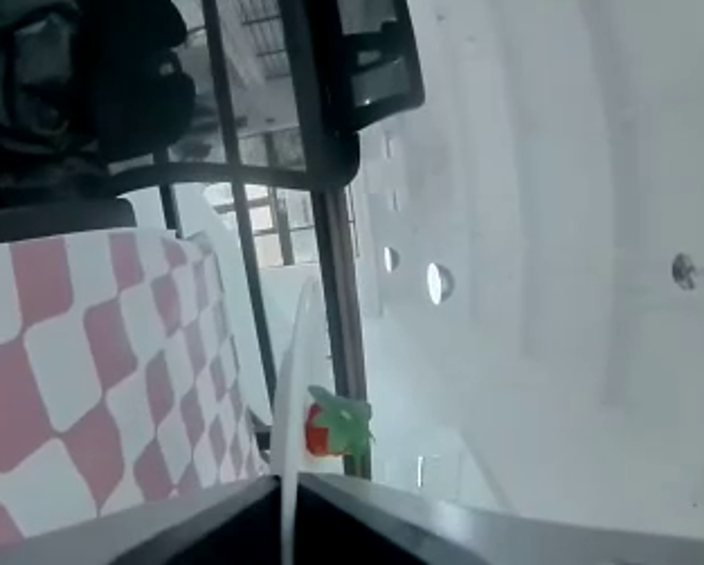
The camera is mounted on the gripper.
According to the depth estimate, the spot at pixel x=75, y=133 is 15.9 inches from the camera.
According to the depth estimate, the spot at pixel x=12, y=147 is 12.6 inches from the camera.
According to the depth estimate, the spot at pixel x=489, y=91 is 174.4 inches from the camera.
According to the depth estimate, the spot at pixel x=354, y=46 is 23.2 inches from the camera.
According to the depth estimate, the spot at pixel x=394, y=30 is 23.4 inches from the camera.
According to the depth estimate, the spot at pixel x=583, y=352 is 132.6 inches from the camera.
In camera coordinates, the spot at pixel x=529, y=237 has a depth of 166.8 inches.
